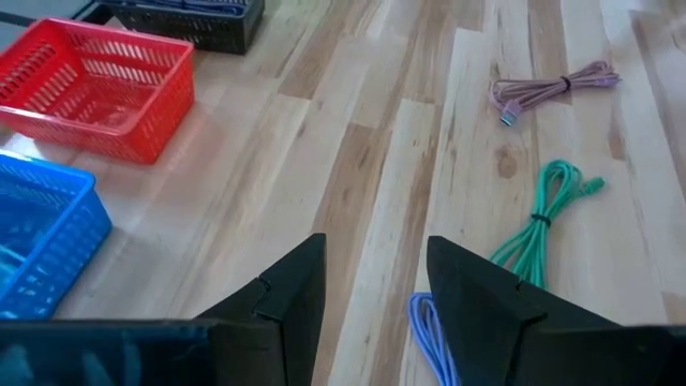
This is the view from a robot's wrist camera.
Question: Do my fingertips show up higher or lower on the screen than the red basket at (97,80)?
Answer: lower

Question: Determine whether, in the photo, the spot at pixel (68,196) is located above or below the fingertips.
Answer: above

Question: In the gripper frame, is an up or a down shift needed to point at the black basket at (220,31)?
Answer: up

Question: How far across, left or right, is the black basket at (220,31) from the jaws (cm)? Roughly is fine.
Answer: 14 centimetres left

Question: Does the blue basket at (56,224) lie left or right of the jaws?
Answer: left

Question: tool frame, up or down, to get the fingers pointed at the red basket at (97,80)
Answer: up

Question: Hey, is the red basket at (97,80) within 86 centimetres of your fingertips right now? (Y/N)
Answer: Y

